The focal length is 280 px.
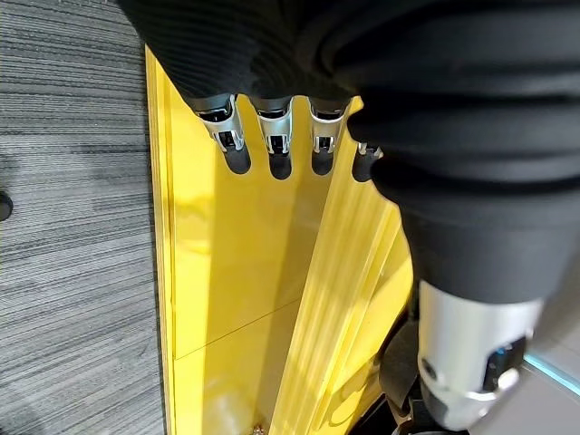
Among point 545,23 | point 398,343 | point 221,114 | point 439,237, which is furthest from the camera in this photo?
point 398,343

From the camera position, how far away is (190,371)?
62.9cm

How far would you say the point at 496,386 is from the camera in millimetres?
82

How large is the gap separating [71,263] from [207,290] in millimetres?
258

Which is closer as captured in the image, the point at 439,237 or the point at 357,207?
the point at 439,237

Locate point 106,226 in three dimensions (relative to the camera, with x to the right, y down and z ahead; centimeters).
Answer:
(-37.2, -1.5, 55.7)

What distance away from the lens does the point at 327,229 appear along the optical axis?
0.191m

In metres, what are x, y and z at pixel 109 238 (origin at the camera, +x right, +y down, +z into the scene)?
(-0.374, 0.010, 0.568)

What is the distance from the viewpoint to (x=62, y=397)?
622 mm

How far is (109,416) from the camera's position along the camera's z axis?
719 mm

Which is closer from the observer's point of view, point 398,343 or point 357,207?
point 357,207

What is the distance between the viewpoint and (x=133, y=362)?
0.714m

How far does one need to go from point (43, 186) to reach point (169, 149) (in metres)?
0.250

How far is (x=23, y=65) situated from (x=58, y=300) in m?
0.407

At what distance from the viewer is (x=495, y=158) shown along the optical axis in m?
0.047

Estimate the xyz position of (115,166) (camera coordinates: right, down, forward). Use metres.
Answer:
(-0.335, -0.125, 0.527)

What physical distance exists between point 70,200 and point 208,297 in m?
0.301

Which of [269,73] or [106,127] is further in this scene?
[106,127]

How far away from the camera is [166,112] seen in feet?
1.277

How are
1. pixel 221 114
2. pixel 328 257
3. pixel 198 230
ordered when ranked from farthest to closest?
pixel 198 230
pixel 328 257
pixel 221 114

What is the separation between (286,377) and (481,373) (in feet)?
0.708

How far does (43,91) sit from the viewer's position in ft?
1.414

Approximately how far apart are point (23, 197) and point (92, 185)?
0.323 ft
